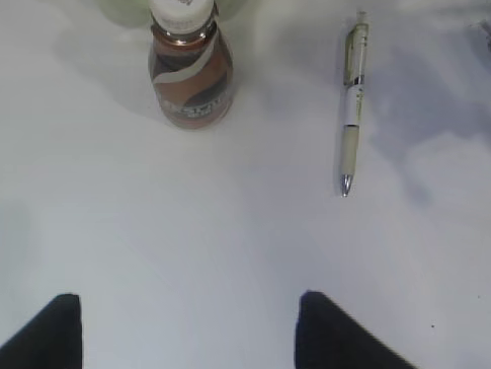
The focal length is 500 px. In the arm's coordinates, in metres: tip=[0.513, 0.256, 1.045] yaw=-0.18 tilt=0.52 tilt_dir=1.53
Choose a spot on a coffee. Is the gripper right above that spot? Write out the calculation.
Coffee: pixel (188, 73)
Where the gripper would land: (209, 291)
Offset right in the image ~ -0.010 m
Offset up in the image ~ 0.132 m
Image right, in the arm's axes = (cos(yaw), sin(yaw)) = (cos(-0.18), sin(-0.18)) = (0.984, -0.179)
Image up, in the arm's axes = (-sin(yaw), cos(yaw)) = (0.179, 0.984)
Move = offset right * image right + offset up * image up = -0.010 * (0.984, -0.179) + 0.132 * (0.179, 0.984) = (0.014, 0.132) m
Goal = tip + move = (0.513, 0.256) + (0.014, 0.132) = (0.527, 0.388) m
Distance to move = sqrt(0.014**2 + 0.132**2) = 0.133 m
Lined up (within 0.02 m)? 0.133 >= 0.02, so no
